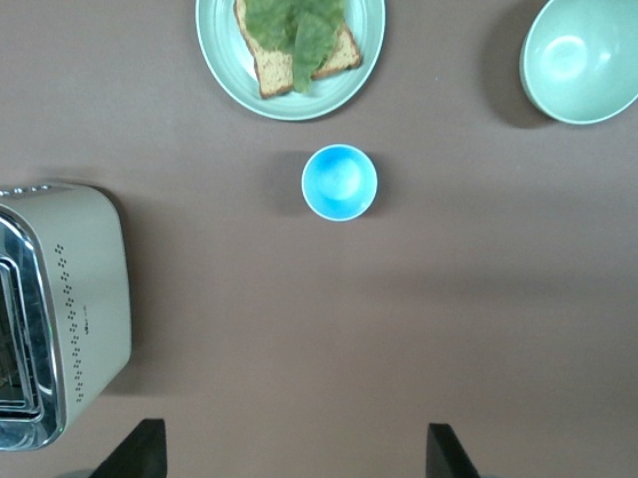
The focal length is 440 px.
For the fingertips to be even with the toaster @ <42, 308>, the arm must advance 232 mm.
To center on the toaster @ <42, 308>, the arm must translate left.
